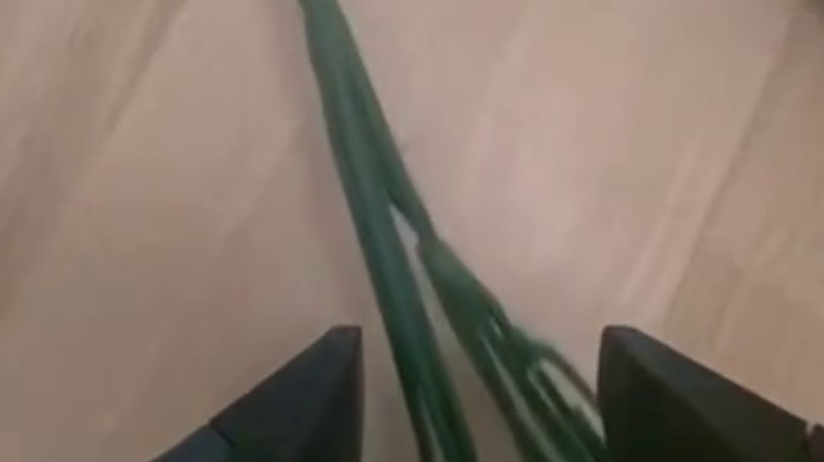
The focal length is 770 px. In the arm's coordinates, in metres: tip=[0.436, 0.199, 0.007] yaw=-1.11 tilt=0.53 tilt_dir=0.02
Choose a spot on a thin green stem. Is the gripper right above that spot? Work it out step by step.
Thin green stem: at (380, 252)
Where the gripper would land: (459, 375)
Error right in the image ≈ -0.013 m
Error up in the image ≈ 0.017 m
Image right, in the arm's axes = (cos(yaw), sin(yaw)) = (cos(-1.11), sin(-1.11)) = (0.445, -0.896)
Image up, in the arm's axes = (-sin(yaw), cos(yaw)) = (0.896, 0.445)
Move = error right × image right + error up × image up = -0.013 × (0.445, -0.896) + 0.017 × (0.896, 0.445) = (0.009, 0.019) m
New position = tip + move = (0.436, 0.199) + (0.009, 0.019) = (0.445, 0.218) m
Length of the move = √(0.009² + 0.019²) = 0.021 m
Lined up (within 0.02 m)? 0.021 ≥ 0.02, so no
